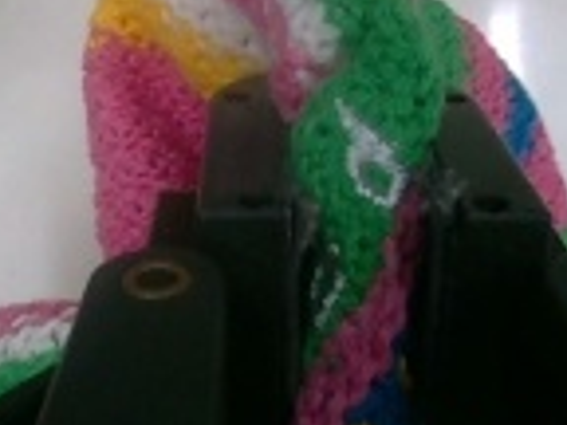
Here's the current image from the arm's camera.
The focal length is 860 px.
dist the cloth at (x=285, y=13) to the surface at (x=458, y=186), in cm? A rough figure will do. around 3 cm
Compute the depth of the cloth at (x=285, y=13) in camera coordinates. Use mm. around 94 mm
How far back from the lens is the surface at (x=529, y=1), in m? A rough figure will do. around 0.20 m
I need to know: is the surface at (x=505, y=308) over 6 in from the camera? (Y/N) N
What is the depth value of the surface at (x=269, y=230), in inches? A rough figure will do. around 3 in
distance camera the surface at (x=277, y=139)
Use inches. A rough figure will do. around 3 in
